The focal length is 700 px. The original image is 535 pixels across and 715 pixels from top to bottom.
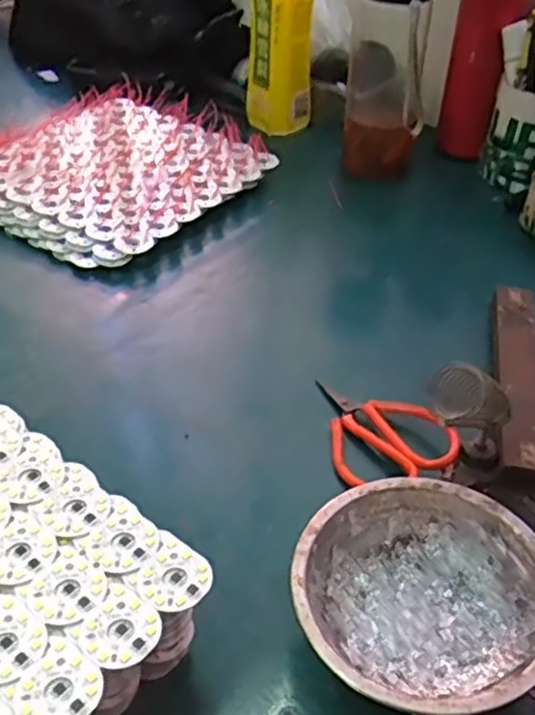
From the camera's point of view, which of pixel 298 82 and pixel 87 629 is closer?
pixel 87 629

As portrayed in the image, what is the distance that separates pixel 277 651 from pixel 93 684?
11.1cm

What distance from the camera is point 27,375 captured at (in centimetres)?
48.5

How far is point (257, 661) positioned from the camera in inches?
13.15

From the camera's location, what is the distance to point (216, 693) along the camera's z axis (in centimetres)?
32.4

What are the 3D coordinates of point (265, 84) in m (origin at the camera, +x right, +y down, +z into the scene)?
(0.000, -0.277, 0.754)

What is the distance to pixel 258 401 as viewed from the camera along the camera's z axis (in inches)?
18.91

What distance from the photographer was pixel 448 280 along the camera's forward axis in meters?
0.647

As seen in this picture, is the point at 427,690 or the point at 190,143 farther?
the point at 190,143

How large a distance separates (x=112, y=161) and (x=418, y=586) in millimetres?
492

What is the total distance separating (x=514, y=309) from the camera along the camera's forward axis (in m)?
0.523

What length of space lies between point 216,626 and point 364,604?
0.078 meters

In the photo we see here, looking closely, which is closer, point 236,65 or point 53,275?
point 53,275

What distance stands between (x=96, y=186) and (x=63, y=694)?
48.5 cm

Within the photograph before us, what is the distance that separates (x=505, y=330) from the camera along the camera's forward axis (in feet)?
1.673

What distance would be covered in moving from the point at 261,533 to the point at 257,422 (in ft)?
0.295

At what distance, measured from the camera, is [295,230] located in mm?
683

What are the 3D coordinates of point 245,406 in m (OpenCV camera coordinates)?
(-0.015, 0.034, 0.477)

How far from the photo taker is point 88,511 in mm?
319

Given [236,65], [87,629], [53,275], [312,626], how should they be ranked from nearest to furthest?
[87,629] → [312,626] → [53,275] → [236,65]

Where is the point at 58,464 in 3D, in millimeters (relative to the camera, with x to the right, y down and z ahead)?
(-101, 52, 343)

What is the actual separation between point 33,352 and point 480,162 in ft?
1.564

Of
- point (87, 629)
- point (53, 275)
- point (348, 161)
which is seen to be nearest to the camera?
point (87, 629)
